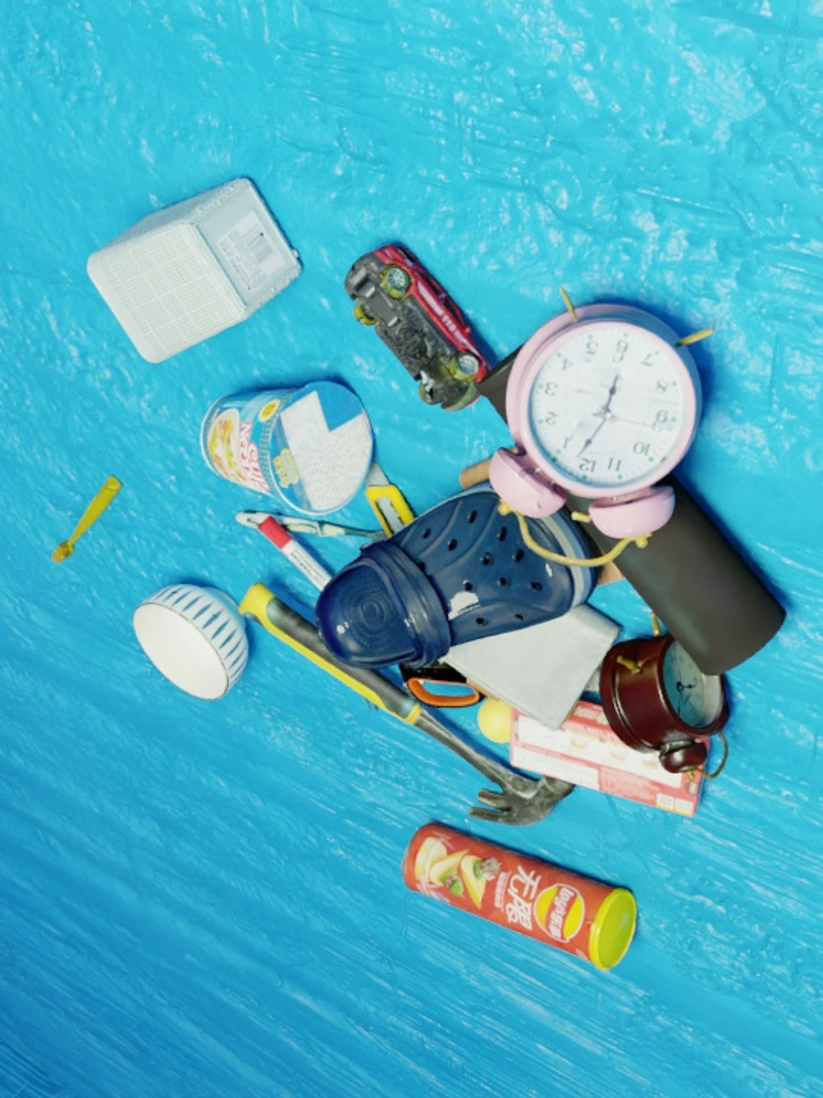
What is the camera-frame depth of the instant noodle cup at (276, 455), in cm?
106.1
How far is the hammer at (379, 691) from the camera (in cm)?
121.9
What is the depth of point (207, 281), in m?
0.94
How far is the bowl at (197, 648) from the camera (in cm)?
132.8
